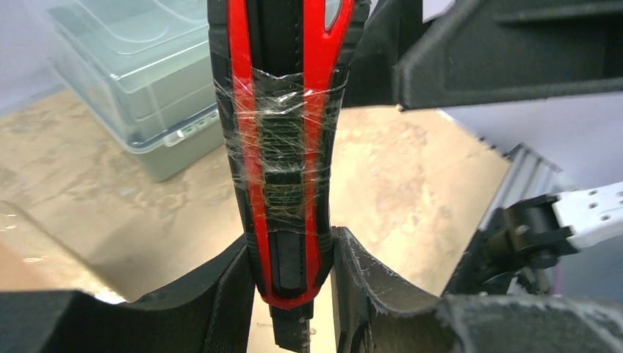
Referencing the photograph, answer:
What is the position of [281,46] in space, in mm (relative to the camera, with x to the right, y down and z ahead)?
(-8, -32, 76)

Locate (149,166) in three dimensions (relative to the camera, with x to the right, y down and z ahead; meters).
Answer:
(-0.229, -0.017, 0.431)

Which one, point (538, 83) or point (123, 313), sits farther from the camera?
point (538, 83)

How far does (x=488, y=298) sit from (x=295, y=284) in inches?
3.63

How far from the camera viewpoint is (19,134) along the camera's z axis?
487 mm

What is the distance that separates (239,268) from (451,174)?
0.594 meters

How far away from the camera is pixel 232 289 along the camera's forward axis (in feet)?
0.295

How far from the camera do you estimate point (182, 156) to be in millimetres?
468

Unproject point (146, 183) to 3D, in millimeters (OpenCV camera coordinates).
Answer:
(-263, 7, 486)

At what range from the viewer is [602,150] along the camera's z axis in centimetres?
59.6

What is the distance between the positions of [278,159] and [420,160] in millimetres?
572

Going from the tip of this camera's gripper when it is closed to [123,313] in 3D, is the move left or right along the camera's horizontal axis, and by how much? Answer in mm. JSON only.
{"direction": "left", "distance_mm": 16}

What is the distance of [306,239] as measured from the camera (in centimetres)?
10.9

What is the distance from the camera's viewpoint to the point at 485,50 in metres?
0.092

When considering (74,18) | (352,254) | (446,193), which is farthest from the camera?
(446,193)

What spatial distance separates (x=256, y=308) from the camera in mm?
427

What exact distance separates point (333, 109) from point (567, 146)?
0.744 metres

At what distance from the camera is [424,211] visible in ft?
1.833

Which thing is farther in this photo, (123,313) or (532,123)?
(532,123)

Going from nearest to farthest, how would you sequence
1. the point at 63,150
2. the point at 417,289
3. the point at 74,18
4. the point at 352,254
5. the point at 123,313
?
the point at 123,313, the point at 417,289, the point at 352,254, the point at 74,18, the point at 63,150

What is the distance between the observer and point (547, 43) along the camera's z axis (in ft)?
0.314

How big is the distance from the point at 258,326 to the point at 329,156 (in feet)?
1.268

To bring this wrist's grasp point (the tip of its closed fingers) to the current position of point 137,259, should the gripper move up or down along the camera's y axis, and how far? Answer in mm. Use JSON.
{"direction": "down", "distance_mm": 84}

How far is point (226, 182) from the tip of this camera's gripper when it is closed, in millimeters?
390

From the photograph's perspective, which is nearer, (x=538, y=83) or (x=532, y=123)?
(x=538, y=83)

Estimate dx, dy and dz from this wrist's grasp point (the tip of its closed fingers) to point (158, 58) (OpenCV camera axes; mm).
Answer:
(-166, -157, 195)

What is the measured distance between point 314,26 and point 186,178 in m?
0.477
